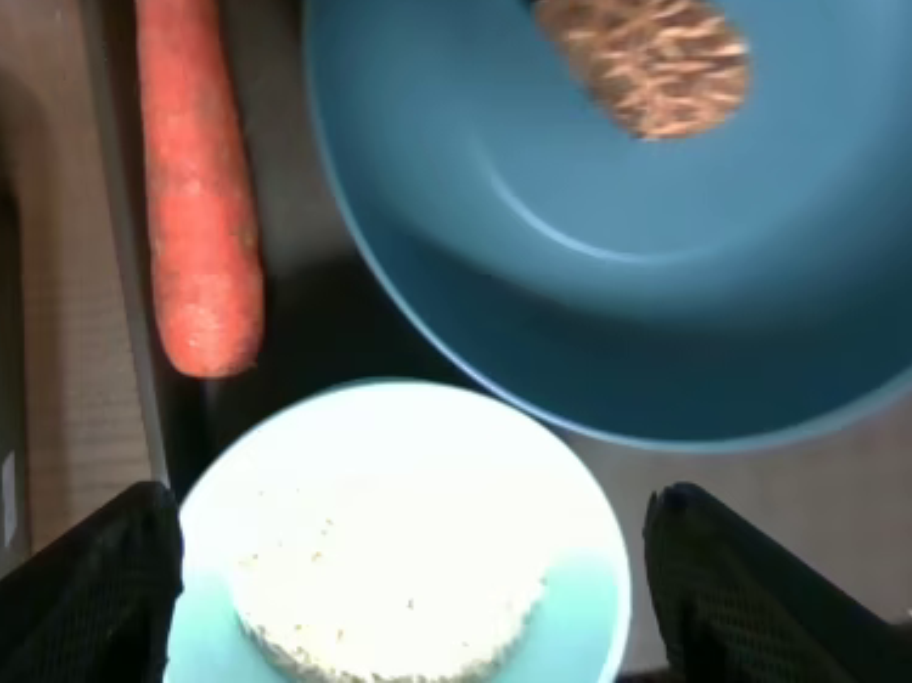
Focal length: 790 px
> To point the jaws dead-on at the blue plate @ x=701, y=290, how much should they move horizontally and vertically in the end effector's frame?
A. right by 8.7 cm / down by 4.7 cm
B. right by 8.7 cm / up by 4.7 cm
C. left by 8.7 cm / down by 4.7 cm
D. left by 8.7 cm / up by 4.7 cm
A
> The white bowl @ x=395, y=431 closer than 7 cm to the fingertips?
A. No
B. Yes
A
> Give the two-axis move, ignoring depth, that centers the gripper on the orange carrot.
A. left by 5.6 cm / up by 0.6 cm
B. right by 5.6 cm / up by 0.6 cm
A
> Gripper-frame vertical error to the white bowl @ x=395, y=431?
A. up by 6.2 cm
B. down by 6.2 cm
B
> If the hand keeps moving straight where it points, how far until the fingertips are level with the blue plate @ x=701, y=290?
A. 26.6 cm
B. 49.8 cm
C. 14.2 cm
C
